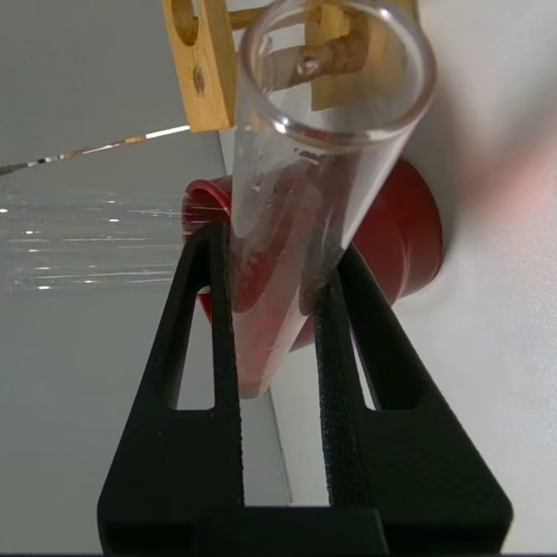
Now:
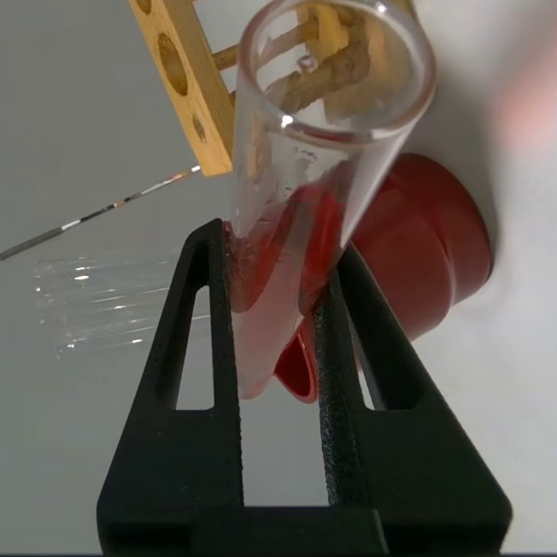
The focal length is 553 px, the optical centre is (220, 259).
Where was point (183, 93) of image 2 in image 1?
[188, 43]
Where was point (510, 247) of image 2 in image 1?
[460, 251]
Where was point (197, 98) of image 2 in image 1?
[205, 49]
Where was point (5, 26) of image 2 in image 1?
out of view
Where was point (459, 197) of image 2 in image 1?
[423, 197]
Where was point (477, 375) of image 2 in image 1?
hidden
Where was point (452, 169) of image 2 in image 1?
[420, 171]
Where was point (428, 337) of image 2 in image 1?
hidden
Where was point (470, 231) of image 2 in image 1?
[428, 230]
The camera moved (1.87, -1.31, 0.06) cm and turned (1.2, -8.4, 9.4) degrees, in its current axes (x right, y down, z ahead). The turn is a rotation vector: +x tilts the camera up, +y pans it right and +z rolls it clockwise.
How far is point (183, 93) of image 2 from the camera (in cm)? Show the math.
In image 1: (188, 43)
Lens distortion: small
Without the rotation = (188, 43) rotated by (-1.2, 8.4, -9.4) degrees = (235, 58)
Disparity in x = 235 - 183 = 52 px
Pixels from centre = 235 - 220 = 15 px
Depth = (focal length * move right - pixels from centre * move ahead) / disparity = (553 * 1.87 - 15 * 0.06) / 52 = (1034.11 - 0.9) / 52 = 1033.21 / 52 = 19.9 cm
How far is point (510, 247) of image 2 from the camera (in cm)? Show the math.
In image 1: (460, 251)
Lens distortion: small
Without the rotation = (460, 251) rotated by (-1.2, 8.4, -9.4) degrees = (559, 213)
Disparity in x = 559 - 510 = 49 px
Pixels from centre = 559 - 220 = 339 px
Depth = (focal length * move right - pixels from centre * move ahead) / disparity = (553 * 1.87 - 339 * 0.06) / 49 = (1034.11 - 20.34) / 49 = 1013.77 / 49 = 20.7 cm
